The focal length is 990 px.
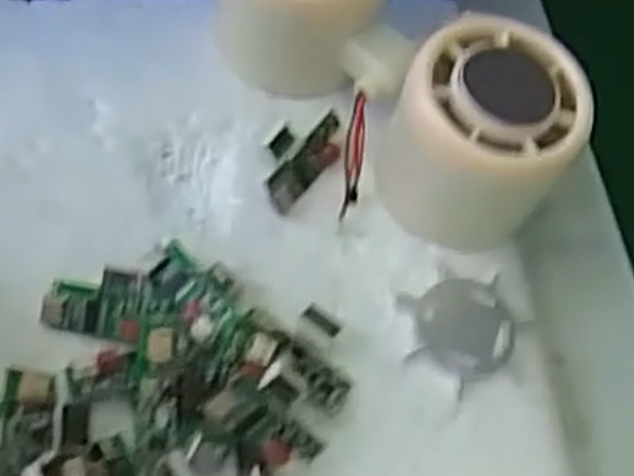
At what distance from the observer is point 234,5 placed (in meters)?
0.313

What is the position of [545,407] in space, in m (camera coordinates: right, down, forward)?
(0.070, 0.052, 0.311)

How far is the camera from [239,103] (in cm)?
33.6

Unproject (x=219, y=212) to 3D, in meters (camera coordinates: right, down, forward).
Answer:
(-0.031, -0.008, 0.321)

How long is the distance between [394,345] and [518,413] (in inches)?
1.66

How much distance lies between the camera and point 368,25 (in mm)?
317

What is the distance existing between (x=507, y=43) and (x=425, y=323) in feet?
0.294

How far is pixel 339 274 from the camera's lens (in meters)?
0.312

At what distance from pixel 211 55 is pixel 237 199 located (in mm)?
53

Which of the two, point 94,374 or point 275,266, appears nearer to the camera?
point 94,374

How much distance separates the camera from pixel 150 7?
34.7 cm

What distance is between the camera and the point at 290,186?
319mm

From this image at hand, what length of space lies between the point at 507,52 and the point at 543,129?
1.01 inches

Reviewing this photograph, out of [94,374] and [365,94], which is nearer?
[94,374]

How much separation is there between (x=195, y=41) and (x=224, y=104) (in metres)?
0.025

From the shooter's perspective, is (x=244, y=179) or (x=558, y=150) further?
(x=244, y=179)

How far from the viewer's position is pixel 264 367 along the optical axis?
277mm

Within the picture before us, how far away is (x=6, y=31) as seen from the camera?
0.337 meters

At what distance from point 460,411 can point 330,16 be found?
126 millimetres

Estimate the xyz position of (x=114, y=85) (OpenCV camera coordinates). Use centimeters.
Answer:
(-6.8, -5.1, 33.2)

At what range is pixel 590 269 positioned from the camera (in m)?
0.344
